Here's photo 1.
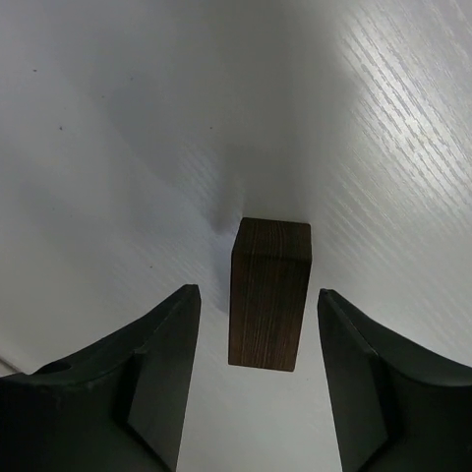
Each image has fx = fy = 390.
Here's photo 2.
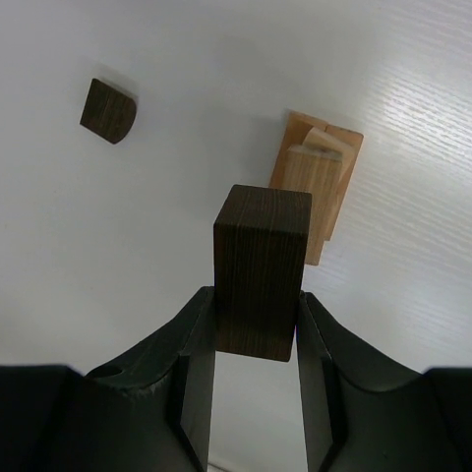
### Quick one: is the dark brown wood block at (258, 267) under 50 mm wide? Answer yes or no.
yes

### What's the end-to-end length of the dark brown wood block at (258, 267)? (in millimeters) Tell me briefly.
Around 64 mm, longest side.

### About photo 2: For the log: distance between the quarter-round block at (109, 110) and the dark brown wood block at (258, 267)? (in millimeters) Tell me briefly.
199 mm or so.

